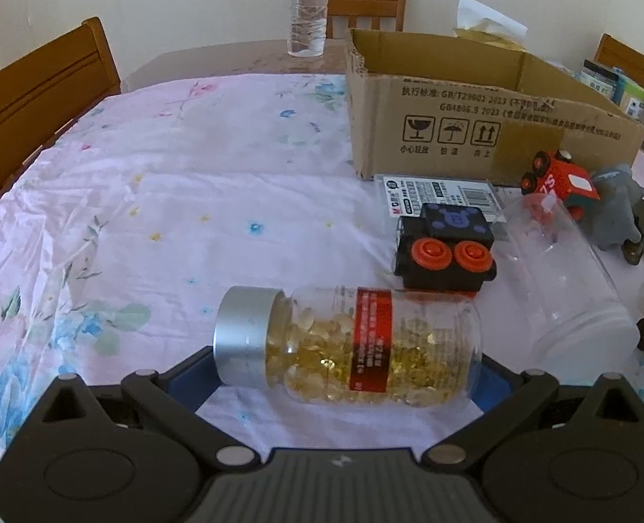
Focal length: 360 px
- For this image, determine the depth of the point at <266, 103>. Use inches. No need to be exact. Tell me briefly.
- The point at <266, 103> lies at roughly 14 in from the camera.
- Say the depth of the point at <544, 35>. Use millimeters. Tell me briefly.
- In this image, the depth of the point at <544, 35> is roughly 1063 mm.
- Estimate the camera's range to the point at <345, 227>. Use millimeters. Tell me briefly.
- The estimated depth of the point at <345, 227> from the camera is 213 mm.
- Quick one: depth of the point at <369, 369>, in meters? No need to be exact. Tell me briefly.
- From the viewpoint of this photo, the point at <369, 369> is 0.11 m away.
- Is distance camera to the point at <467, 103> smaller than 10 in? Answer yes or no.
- Yes.
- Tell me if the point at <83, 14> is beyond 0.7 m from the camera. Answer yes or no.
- Yes.
